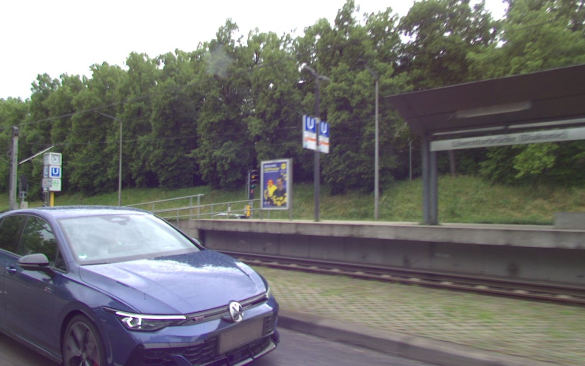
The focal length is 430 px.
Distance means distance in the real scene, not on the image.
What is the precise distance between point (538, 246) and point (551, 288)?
1.04 m

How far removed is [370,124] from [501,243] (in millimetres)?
24387

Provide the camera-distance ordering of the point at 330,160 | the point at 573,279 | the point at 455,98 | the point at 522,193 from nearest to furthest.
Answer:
the point at 573,279 → the point at 455,98 → the point at 522,193 → the point at 330,160

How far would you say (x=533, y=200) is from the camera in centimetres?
2821

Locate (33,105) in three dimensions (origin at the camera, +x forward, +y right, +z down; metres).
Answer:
(60.08, -38.27, -11.14)

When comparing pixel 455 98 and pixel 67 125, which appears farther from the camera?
pixel 67 125

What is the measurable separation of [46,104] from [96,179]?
16058 mm

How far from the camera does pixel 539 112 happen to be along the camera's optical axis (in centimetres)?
1117

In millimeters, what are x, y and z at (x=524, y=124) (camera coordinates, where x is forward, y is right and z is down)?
(11809, 5983, -1466)

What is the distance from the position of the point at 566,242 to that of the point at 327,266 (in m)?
5.00

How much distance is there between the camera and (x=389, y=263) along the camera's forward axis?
11526 millimetres

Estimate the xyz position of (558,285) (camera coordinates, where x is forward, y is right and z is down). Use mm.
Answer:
(8158, 4770, 1813)

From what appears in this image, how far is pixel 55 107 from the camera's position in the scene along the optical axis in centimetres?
5703

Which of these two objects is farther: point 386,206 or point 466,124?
point 386,206

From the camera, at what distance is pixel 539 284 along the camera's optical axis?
9.49 meters

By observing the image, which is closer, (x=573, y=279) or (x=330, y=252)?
(x=573, y=279)

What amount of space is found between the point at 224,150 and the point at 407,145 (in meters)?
17.7

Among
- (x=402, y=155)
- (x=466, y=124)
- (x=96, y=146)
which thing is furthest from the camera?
(x=96, y=146)

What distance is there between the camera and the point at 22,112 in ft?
210

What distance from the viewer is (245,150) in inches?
1648

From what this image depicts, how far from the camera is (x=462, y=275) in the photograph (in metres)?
10.3

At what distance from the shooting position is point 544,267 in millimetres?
9551

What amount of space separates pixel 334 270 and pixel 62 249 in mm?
6830
